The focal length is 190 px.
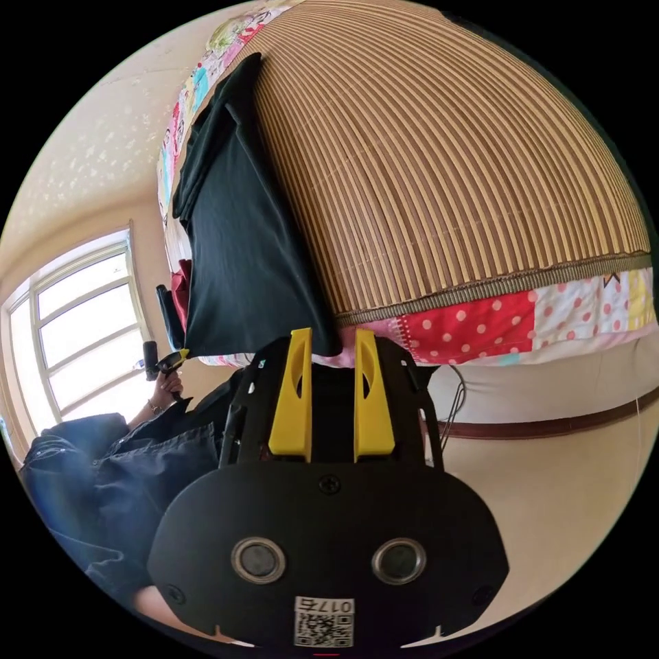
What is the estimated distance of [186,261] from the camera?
747mm

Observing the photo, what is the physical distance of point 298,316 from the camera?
0.305 m

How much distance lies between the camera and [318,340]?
272mm

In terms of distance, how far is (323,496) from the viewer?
0.042 m

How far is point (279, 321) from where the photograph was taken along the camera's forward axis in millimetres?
342
